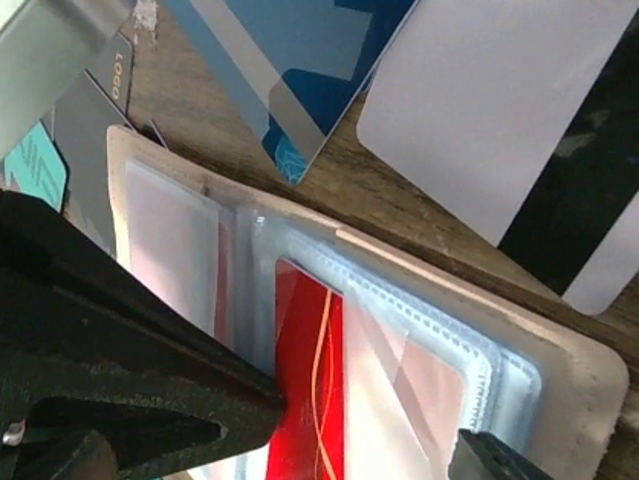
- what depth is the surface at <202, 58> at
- Roughly 148 millimetres from the viewpoint.
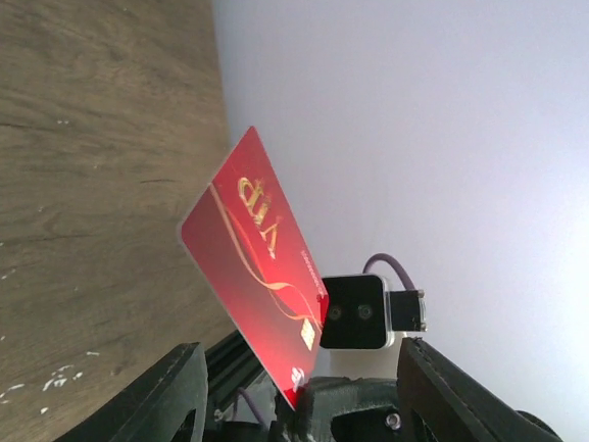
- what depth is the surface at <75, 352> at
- Roughly 388 millimetres from the viewpoint.
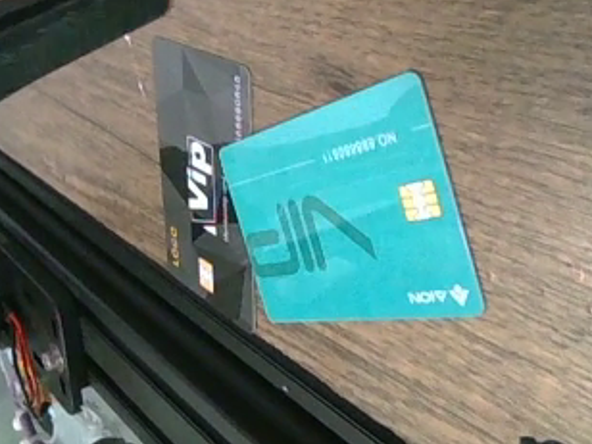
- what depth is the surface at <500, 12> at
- Roughly 136 millimetres from the viewpoint.
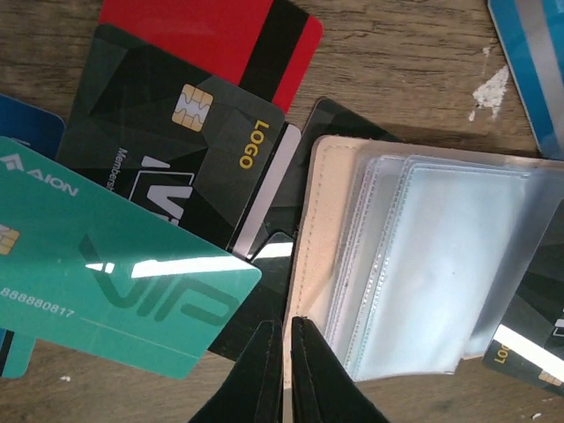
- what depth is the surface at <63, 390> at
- Roughly 120 millimetres from the viewpoint.
